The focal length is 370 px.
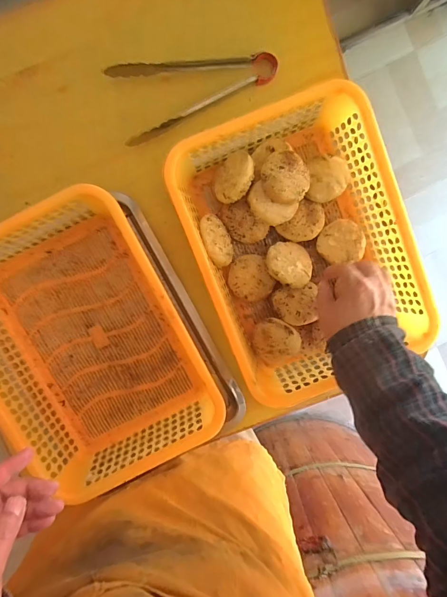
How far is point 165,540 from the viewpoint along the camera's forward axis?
40.8 centimetres

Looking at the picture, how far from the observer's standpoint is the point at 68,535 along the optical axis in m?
0.44

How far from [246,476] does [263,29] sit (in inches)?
24.73

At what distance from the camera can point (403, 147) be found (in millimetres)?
1242

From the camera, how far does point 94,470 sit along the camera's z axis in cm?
50.8

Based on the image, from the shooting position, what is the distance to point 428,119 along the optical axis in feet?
4.05

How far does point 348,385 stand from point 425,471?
0.10 meters

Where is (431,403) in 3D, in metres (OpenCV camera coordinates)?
(0.194, 0.098, 0.342)

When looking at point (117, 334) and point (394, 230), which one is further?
point (117, 334)

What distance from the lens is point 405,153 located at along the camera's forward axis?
48.85 inches

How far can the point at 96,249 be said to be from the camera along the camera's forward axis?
1.728 ft

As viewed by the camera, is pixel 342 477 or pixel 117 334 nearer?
pixel 117 334

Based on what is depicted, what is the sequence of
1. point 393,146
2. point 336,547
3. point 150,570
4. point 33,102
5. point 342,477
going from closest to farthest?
1. point 150,570
2. point 33,102
3. point 336,547
4. point 342,477
5. point 393,146

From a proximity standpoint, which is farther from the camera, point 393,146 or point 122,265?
point 393,146

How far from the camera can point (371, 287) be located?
0.41 m

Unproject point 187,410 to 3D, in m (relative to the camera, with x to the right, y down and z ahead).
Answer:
(-0.054, 0.165, 0.539)

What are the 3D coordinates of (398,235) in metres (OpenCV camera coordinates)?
(0.224, -0.080, 0.468)

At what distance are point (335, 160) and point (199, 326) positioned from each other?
0.30 meters

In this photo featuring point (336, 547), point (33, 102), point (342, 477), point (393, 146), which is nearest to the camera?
point (33, 102)

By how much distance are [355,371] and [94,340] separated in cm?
36.4

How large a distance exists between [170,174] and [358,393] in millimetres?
322

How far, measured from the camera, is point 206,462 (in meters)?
0.57

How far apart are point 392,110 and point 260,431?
114.2cm
